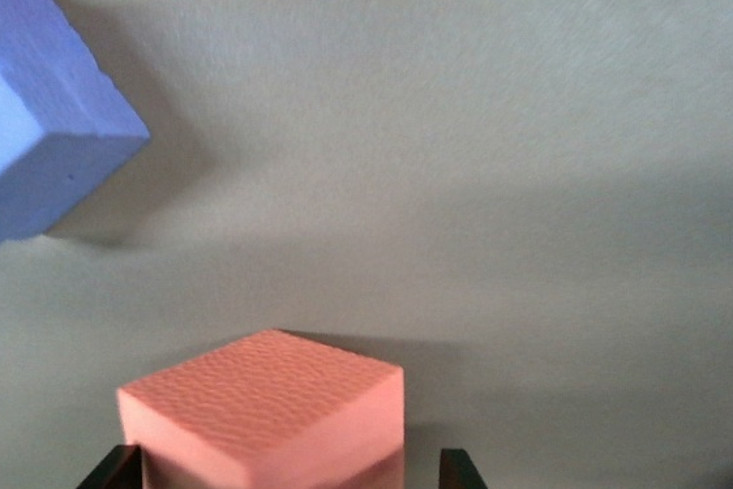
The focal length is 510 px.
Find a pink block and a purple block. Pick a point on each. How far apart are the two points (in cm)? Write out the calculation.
Pink block: pixel (271, 434), depth ≈ 12.6 cm
Purple block: pixel (16, 124), depth ≈ 11.7 cm
Gap in the image plane ≈ 9.5 cm
Depth gap = 12.6 − 11.7 = 0.9 cm
Distance = √(gap in the image plane² + depth gap²) = √(9.5² + 0.9²) = 9.5 cm
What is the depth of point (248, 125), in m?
0.166
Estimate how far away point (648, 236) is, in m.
0.159
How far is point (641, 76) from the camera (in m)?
0.148
